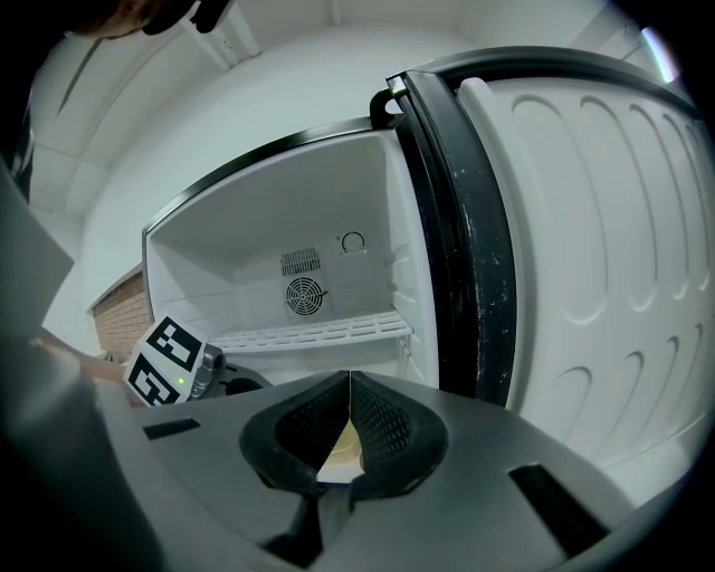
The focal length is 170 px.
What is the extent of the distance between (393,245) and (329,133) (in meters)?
0.137

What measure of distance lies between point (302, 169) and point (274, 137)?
0.480 m

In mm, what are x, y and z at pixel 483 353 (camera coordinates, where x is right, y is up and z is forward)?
(72, -38, 79)

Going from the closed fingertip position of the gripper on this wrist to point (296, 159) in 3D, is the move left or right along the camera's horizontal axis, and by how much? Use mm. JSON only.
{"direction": "left", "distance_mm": 53}

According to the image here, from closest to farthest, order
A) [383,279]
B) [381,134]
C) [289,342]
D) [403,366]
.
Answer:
[381,134] < [289,342] < [403,366] < [383,279]

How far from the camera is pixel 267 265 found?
363 mm

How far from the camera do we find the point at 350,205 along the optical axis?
0.245 meters

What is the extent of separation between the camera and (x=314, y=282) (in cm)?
35.5

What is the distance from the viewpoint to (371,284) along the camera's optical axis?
34.7 centimetres

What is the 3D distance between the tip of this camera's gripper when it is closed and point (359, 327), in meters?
0.113

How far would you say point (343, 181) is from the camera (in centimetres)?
18.7

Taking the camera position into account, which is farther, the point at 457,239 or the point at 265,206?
the point at 265,206

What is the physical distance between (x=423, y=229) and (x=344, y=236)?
0.236 metres

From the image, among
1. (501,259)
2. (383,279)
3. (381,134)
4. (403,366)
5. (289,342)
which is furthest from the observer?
(383,279)

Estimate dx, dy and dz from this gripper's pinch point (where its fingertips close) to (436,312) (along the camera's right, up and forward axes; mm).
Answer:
(74, 31, 27)

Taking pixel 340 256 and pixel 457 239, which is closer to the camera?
pixel 457 239

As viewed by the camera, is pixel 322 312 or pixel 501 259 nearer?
pixel 501 259

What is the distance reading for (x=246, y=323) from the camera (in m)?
0.370

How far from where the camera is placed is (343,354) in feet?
1.211

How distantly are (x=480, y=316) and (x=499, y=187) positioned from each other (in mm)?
71

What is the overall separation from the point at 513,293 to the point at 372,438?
0.353 feet

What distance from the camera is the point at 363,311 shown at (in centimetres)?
35.1

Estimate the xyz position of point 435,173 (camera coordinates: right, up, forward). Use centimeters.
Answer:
(4.9, 7.1, 8.9)

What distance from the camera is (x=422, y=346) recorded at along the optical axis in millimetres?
150

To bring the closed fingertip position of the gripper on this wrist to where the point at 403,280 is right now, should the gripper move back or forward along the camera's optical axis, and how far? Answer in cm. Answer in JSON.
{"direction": "forward", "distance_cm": 7.6}

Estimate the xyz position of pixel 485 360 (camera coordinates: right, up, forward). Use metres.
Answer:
(0.074, -0.042, 0.078)

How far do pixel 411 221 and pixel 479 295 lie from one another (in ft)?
0.275
